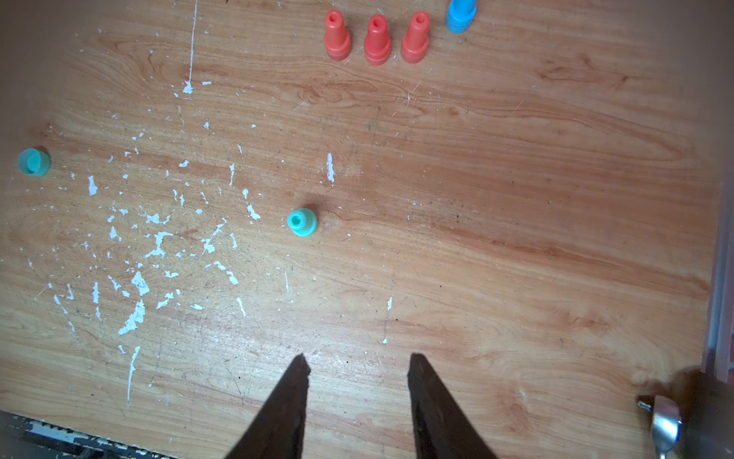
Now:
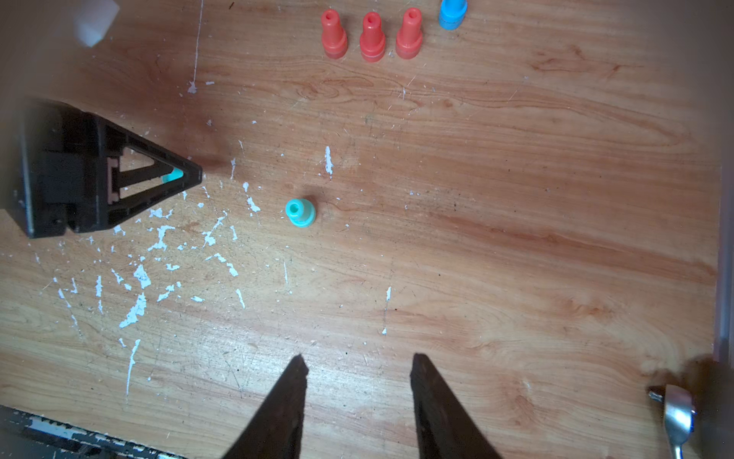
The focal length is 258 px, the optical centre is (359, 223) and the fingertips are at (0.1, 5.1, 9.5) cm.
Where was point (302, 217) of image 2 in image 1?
[303, 228]
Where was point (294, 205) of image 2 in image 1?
[297, 217]
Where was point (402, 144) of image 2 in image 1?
[405, 153]
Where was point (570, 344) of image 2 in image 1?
[565, 355]
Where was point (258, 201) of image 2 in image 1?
[258, 208]
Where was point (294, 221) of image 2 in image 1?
[295, 231]
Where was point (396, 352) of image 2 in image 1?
[396, 361]
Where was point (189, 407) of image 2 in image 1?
[190, 413]
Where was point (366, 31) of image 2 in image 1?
[371, 34]
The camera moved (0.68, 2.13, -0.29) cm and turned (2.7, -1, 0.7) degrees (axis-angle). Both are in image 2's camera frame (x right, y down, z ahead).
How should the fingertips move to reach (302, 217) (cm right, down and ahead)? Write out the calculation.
Same point in image 1: (303, 228)
Lens distortion: small
Corrected for the turn = (303, 228) rotated by (-2.7, 1, -0.7) degrees = (308, 241)
Shift in y = 241 - 217 = 24 px
Pixels from centre = 241 - 223 = 18 px
Depth = (focal length * move down - pixels from centre * move ahead) / shift = (258 * 2.13 - 18 * (-0.29)) / 24 = (549.54 - (-5.22)) / 24 = 554.76 / 24 = 23.1 cm
Right of the camera = (x - centre x) * depth / focal length = (302 - 359) * 23.1 / 258 = -5.1 cm
Down from the camera = (y - centre y) * depth / focal length = (217 - 223) * 23.1 / 258 = -0.5 cm
From the fingertips = (right, down, depth) - fingertips = (-5.1, -0.5, 23.1) - (0.1, 5.1, 9.5) = (-5.2, -5.6, 13.6) cm
If I closed now, would that point be between the fingertips? no
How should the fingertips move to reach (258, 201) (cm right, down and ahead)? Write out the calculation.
Same point in image 1: (258, 208)
Lens distortion: small
Corrected for the turn = (258, 208) rotated by (-2.7, 1, -0.7) degrees = (263, 221)
Shift in y = 221 - 201 = 20 px
Pixels from centre = 221 - 223 = -2 px
Depth = (focal length * move down - pixels from centre * move ahead) / shift = (258 * 2.13 - (-2) * (-0.29)) / 20 = (549.54 - 0.58) / 20 = 548.96 / 20 = 27.4 cm
Right of the camera = (x - centre x) * depth / focal length = (258 - 359) * 27.4 / 258 = -10.7 cm
Down from the camera = (y - centre y) * depth / focal length = (201 - 223) * 27.4 / 258 = -2.3 cm
From the fingertips = (right, down, depth) - fingertips = (-10.7, -2.3, 27.4) - (0.1, 5.1, 9.5) = (-10.8, -7.4, 17.9) cm
If I closed now, would that point be between the fingertips? no
